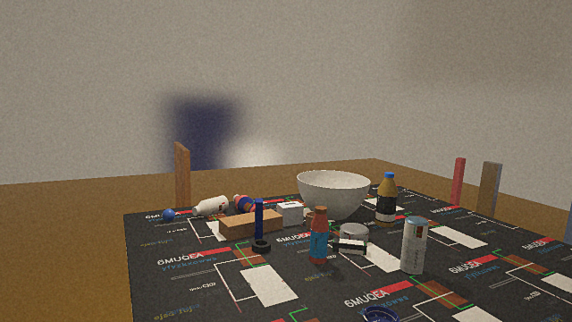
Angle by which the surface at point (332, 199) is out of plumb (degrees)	17
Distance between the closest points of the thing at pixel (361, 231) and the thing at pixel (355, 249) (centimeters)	2.9
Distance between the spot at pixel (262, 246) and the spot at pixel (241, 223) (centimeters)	11.8
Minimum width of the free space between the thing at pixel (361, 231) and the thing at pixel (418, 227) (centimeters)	13.6
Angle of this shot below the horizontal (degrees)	12
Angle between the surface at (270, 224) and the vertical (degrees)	1
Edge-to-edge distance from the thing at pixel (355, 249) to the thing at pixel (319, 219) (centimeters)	4.2
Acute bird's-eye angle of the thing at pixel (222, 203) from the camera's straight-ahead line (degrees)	39
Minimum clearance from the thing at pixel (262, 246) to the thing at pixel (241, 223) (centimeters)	6.3
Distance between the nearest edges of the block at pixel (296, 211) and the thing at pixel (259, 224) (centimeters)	9.5
